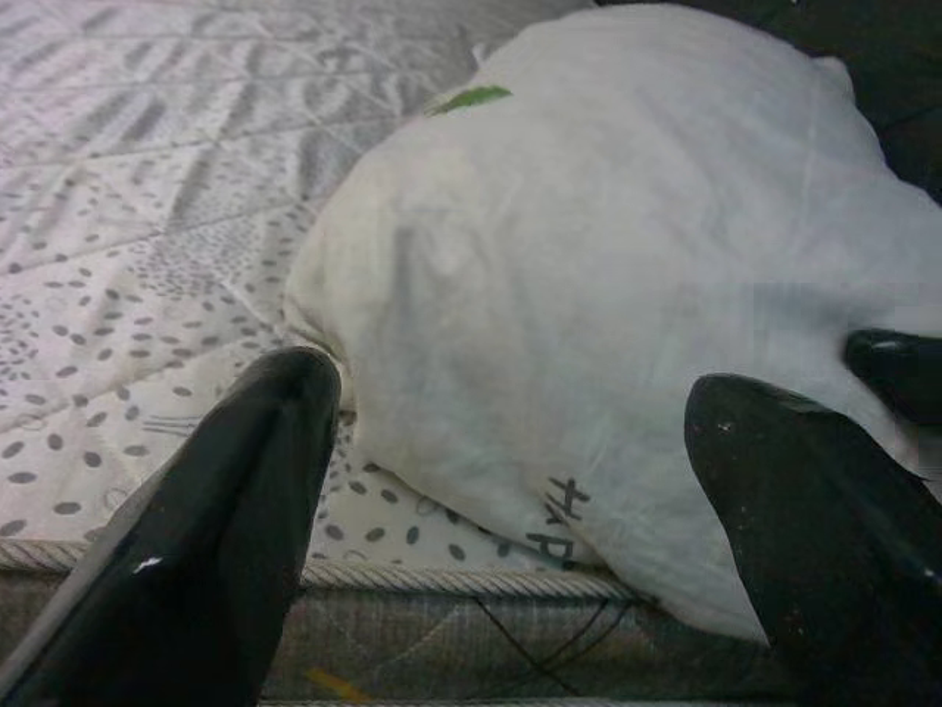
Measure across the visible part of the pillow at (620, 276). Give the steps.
Actual span ≈ 25.1 cm
Edge pixels: (365, 156), (870, 393)
Apparent span = √((870 - 365)² + (393 - 156)²) = 558 px
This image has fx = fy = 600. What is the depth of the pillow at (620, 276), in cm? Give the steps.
Distance from the camera = focal length × actual span / apparent span = 600 × 25.1 / 558 = 27.0 cm
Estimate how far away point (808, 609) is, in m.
0.071
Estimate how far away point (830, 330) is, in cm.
22.3
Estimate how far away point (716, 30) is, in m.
0.402
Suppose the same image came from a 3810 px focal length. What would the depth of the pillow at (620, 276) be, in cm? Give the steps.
Distance from the camera = focal length × actual span / apparent span = 3810 × 25.1 / 558 = 171.4 cm
